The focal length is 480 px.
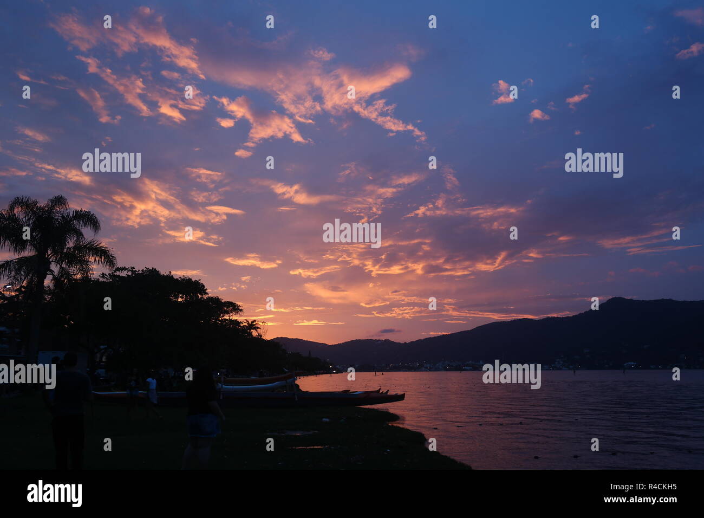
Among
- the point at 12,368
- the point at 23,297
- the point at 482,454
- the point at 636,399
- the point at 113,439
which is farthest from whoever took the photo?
the point at 636,399

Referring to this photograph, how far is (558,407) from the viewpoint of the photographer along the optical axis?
187 feet

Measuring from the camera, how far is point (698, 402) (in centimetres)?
6462

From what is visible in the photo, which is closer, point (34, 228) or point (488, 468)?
point (488, 468)

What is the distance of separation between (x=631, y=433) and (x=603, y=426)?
3.87m

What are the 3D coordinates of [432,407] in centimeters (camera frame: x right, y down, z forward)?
(929, 1716, 5588)

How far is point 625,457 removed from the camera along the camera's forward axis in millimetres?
24281

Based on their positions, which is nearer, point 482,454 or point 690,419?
point 482,454

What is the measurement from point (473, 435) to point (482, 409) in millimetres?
23642

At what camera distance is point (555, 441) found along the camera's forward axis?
29.3 meters

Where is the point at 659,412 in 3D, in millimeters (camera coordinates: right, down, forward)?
(32802, 16300, 51562)

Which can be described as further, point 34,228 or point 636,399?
point 636,399

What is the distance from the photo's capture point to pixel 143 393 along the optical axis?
33.7m

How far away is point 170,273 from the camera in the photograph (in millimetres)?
75625

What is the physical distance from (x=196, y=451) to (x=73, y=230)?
1060 inches

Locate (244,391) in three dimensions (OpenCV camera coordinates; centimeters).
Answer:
(-1031, 1270, 4641)

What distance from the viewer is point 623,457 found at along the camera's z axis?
2422 centimetres

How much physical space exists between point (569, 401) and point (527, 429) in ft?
123

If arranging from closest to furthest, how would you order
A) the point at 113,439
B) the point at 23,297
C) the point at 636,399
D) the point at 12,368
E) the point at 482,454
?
the point at 113,439 < the point at 482,454 < the point at 23,297 < the point at 12,368 < the point at 636,399

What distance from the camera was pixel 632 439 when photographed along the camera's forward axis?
31266 millimetres

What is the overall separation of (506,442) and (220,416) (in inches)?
906

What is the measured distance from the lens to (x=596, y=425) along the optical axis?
1522 inches

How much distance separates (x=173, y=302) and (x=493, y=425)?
49.3 m
